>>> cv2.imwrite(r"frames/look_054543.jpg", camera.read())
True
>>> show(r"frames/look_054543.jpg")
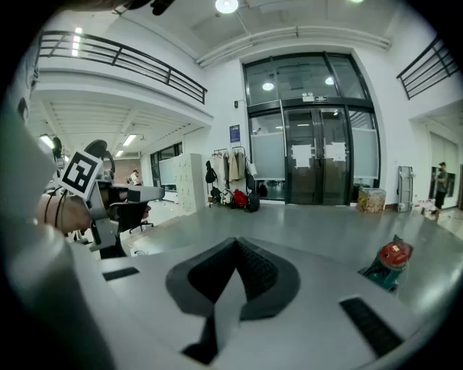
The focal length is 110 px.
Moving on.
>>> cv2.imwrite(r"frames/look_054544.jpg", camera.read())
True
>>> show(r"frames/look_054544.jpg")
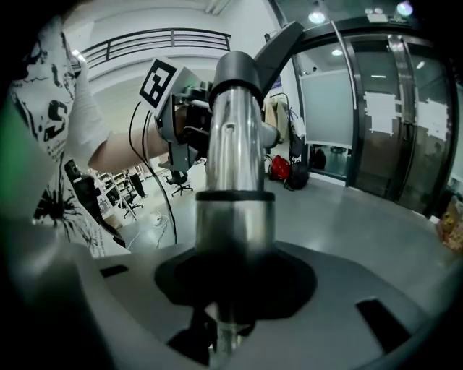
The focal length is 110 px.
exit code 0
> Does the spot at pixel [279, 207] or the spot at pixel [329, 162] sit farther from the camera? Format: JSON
{"result": "spot at pixel [329, 162]"}
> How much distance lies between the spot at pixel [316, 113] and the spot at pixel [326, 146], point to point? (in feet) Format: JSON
{"result_ft": 2.0}
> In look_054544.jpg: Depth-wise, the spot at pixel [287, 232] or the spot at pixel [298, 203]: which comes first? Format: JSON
{"result": "spot at pixel [287, 232]"}
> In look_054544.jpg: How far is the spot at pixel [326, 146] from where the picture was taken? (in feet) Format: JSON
{"result_ft": 5.1}
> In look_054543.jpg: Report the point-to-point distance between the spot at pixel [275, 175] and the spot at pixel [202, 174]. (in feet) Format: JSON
{"result_ft": 7.1}
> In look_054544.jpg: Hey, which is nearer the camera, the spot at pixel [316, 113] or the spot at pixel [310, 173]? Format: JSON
{"result": "spot at pixel [316, 113]"}
